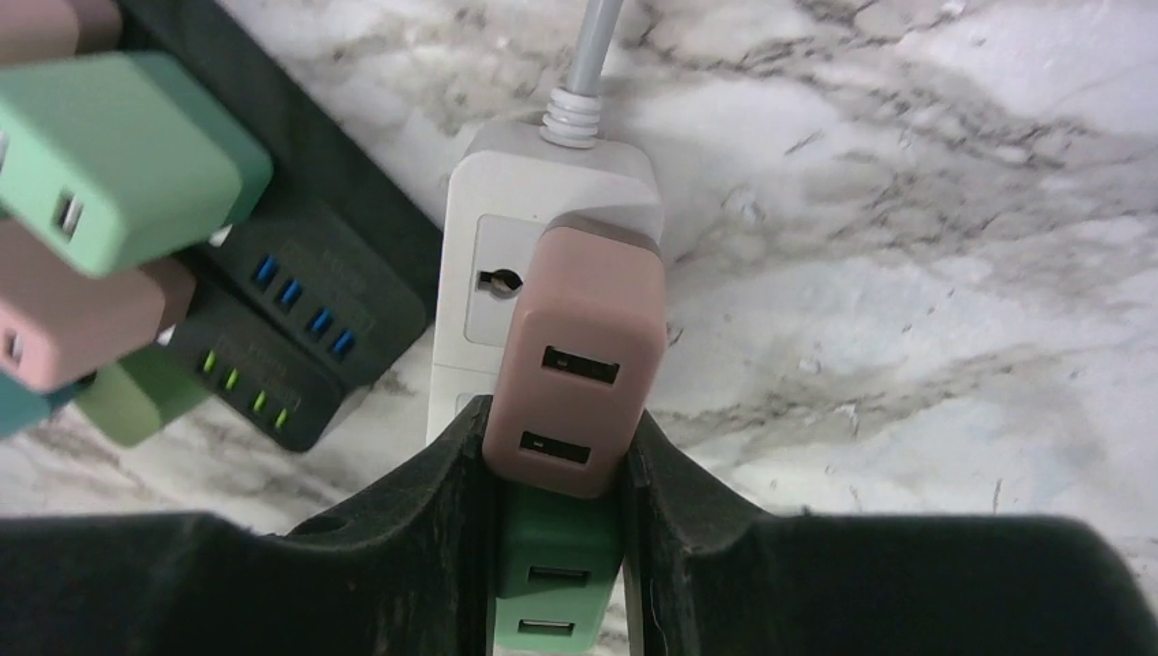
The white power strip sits 0.12 meters from the camera.
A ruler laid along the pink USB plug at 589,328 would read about 0.05 meters.
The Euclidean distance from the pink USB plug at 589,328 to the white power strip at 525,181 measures 0.04 meters.
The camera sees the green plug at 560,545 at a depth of 0.11 meters.
